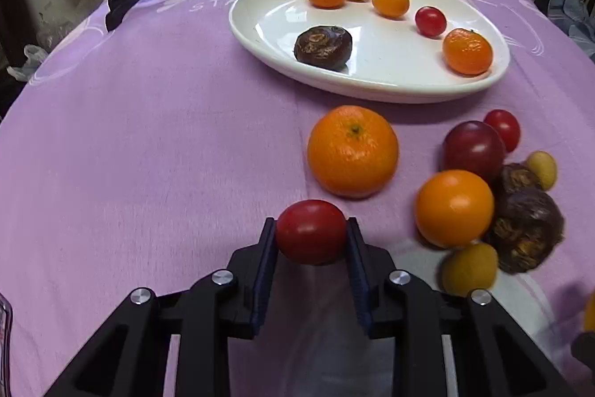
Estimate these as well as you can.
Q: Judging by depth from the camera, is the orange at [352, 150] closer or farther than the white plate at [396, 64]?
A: Closer
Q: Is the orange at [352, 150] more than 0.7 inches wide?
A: Yep
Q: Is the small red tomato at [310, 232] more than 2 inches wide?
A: Nope
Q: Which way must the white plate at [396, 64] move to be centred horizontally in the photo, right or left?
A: Left
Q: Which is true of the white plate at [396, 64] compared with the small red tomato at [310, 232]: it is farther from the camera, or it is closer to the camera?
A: Farther
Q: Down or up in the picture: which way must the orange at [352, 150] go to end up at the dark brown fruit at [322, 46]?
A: Up
